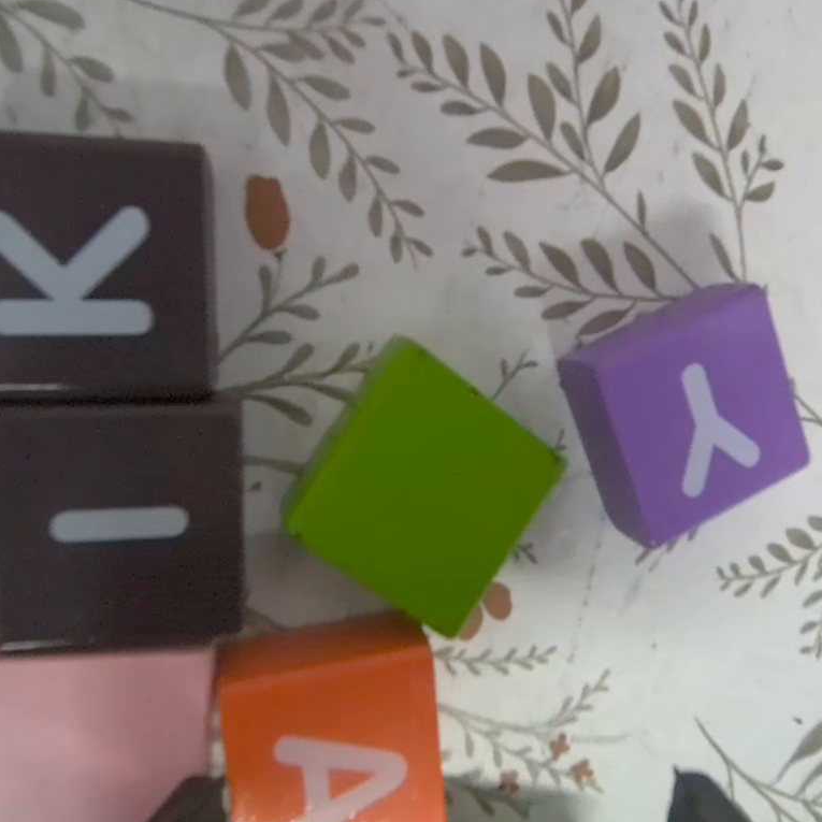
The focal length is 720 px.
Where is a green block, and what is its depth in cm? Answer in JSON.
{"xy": [422, 484], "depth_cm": 10.2}
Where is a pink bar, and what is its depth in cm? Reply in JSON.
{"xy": [86, 730], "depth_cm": 9.4}
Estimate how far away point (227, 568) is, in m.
0.10
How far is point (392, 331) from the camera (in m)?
0.11
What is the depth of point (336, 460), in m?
0.10
